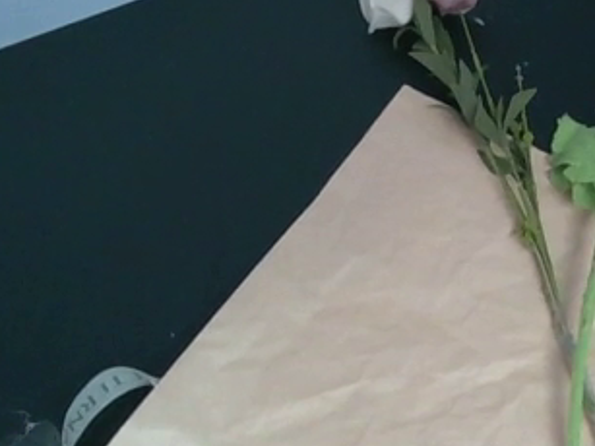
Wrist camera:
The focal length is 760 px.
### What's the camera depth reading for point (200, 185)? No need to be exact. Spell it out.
forty-eight centimetres

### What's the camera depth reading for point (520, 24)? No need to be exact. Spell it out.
fifty-four centimetres

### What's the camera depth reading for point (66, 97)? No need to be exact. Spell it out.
fifty-two centimetres

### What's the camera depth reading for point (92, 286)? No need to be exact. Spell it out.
forty-four centimetres

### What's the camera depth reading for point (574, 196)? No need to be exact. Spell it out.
forty-five centimetres

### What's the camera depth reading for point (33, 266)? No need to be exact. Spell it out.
forty-five centimetres

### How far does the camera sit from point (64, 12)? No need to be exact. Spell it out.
fifty-five centimetres

